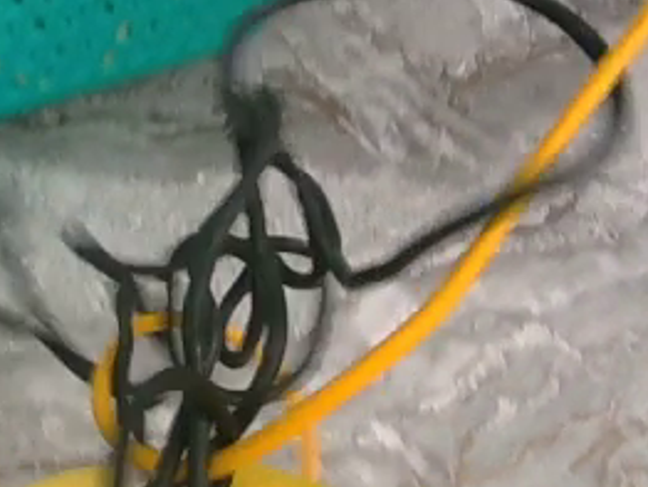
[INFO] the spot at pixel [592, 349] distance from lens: 29 cm.
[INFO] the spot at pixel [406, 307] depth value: 27 cm.
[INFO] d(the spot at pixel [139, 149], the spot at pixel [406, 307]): 9 cm.
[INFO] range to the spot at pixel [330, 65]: 34 cm.
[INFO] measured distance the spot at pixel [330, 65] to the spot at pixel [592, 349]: 12 cm.
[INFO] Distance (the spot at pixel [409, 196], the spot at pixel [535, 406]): 7 cm.
